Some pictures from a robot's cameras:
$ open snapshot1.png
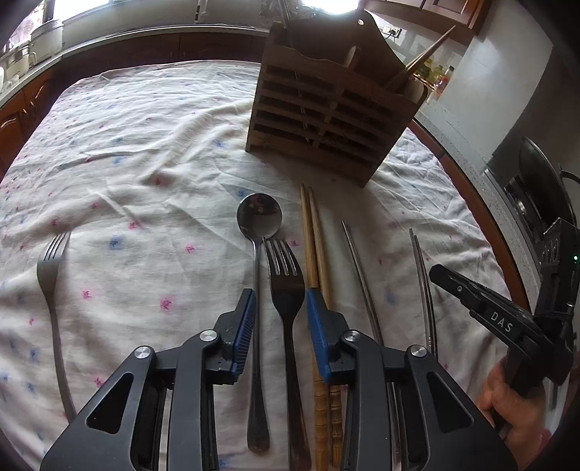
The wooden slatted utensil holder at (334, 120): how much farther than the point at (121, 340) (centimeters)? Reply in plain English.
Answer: From the viewpoint, the wooden slatted utensil holder at (334, 120) is farther than the point at (121, 340) by approximately 8.3 cm.
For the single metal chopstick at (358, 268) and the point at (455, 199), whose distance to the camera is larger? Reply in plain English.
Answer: Ranking the single metal chopstick at (358, 268) and the point at (455, 199) by depth, the farther comes out as the point at (455, 199).
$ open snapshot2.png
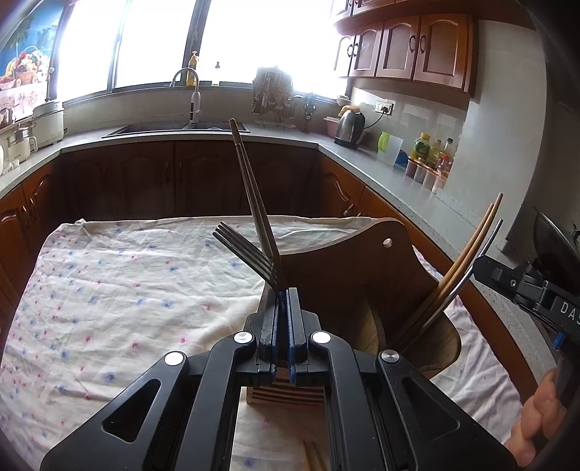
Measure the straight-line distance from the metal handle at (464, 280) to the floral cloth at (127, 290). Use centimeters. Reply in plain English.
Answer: The vector from the metal handle at (464, 280) to the floral cloth at (127, 290) has a length of 37.4 cm.
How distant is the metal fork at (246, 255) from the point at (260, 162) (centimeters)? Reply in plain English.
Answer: The Euclidean distance from the point at (260, 162) to the metal fork at (246, 255) measures 102.9 cm.
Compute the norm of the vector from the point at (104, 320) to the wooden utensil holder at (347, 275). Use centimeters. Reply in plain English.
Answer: From the point at (104, 320) to the wooden utensil holder at (347, 275) it is 28.1 cm.
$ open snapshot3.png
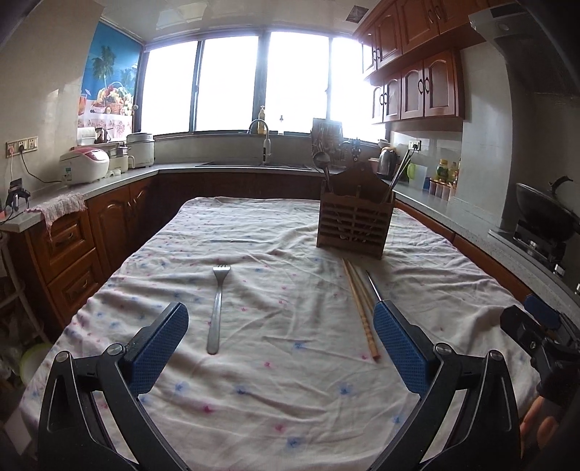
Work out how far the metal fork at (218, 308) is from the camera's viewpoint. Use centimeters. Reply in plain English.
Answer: Measured from the camera, the metal fork at (218, 308) is 27.0 cm away.
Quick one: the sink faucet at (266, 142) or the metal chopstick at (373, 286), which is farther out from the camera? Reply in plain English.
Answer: Comparing the metal chopstick at (373, 286) with the sink faucet at (266, 142), the object at greater depth is the sink faucet.
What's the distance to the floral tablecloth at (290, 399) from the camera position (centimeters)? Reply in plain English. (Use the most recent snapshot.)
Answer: As far as I can tell, the floral tablecloth at (290, 399) is 16.1 cm from the camera.
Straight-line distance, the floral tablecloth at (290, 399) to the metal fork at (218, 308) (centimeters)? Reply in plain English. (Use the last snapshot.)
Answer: The segment joining the floral tablecloth at (290, 399) and the metal fork at (218, 308) has a length of 15.0 cm.
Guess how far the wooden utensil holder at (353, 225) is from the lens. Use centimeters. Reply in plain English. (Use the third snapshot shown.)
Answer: The estimated depth of the wooden utensil holder at (353, 225) from the camera is 42.3 cm.
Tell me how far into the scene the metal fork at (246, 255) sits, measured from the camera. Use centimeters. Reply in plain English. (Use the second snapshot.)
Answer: The depth of the metal fork at (246, 255) is 11.7 cm.
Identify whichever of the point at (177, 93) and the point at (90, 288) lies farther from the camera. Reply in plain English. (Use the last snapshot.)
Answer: Of the point at (177, 93) and the point at (90, 288), the one with the larger depth is the point at (177, 93).
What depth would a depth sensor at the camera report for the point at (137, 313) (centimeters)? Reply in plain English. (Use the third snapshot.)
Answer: From the lens, the point at (137, 313) is about 23.5 cm away.
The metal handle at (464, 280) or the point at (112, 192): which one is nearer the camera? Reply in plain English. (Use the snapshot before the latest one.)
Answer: Of the metal handle at (464, 280) and the point at (112, 192), the shallower in depth is the metal handle at (464, 280).
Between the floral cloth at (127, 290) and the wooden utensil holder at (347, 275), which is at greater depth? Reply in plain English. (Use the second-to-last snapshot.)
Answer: Comparing the floral cloth at (127, 290) with the wooden utensil holder at (347, 275), the object at greater depth is the floral cloth.
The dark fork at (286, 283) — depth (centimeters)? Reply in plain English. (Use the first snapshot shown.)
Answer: The dark fork at (286, 283) lies at roughly 13.7 cm from the camera.
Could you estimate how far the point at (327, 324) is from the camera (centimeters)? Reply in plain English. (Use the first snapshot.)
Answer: The distance from the camera to the point at (327, 324) is 9.0 cm.
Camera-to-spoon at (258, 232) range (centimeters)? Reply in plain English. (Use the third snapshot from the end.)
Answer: The spoon at (258, 232) sits 16.5 cm from the camera.
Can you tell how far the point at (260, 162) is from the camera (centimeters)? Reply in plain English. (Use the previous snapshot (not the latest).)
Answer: The point at (260, 162) lies at roughly 106.8 cm from the camera.
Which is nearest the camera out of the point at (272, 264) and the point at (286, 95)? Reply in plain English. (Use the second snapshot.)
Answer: Checking the point at (272, 264) against the point at (286, 95), the one with less depth is the point at (272, 264).
